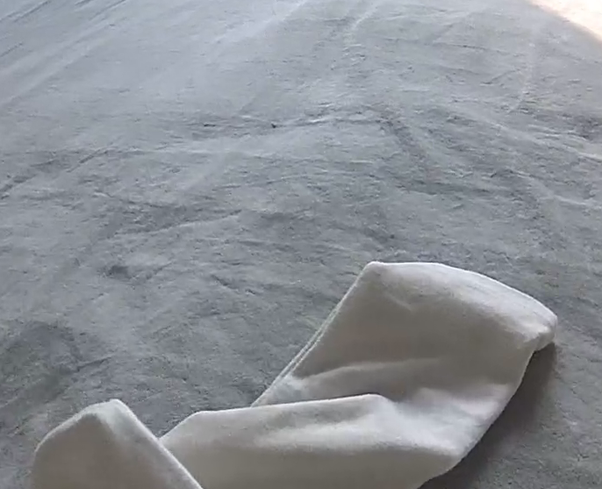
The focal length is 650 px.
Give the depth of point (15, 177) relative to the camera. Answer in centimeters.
45.6 centimetres

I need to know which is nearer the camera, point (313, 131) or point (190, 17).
Point (313, 131)

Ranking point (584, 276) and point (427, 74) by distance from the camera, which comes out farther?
Point (427, 74)

